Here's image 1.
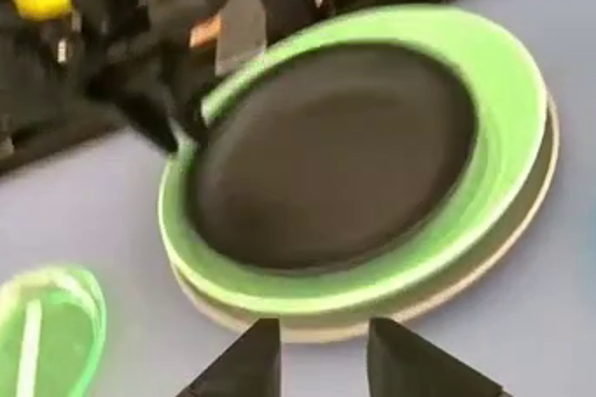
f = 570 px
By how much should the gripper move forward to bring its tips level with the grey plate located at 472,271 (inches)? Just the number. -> 6.7
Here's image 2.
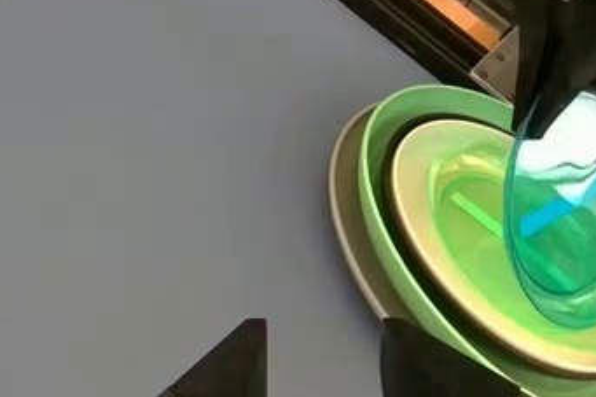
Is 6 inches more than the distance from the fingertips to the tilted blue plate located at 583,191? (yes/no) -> no
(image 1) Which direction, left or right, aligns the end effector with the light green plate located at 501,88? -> right
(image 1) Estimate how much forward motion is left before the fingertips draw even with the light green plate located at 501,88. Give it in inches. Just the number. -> 9.9
